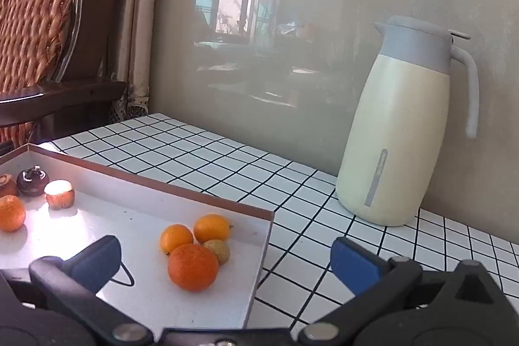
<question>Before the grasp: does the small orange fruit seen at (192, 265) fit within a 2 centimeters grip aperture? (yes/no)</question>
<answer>no</answer>
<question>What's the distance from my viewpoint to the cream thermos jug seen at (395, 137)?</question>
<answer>about 36.1 centimeters</answer>
